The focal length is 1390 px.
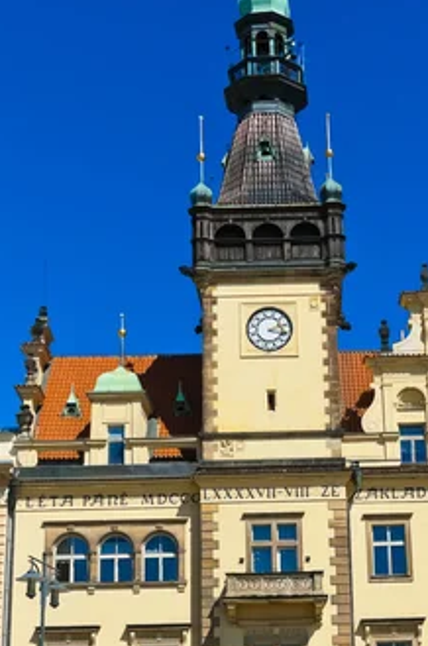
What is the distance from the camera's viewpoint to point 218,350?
151 feet

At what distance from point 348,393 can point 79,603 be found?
38.3ft

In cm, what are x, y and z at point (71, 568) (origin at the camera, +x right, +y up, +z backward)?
(-451, -778, -4413)

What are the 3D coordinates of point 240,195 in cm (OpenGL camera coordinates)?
(93, 444, -4840)

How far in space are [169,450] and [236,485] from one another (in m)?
3.08

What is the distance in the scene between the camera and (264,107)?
2011 inches

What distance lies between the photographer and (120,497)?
4475 centimetres

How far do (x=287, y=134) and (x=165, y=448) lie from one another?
496 inches

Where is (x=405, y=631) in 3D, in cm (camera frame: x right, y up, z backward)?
(593, -956, -4272)

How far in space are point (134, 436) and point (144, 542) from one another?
11.9 feet

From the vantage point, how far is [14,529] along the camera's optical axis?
147 feet

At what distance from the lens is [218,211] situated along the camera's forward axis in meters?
47.5

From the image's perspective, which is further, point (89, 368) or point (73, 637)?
point (89, 368)

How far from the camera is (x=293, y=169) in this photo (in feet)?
162

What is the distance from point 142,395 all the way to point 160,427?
1610mm

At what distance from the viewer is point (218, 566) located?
43.1m

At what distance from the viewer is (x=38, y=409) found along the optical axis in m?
48.3

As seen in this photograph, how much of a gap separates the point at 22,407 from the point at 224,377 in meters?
7.05

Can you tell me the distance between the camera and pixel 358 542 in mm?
43762
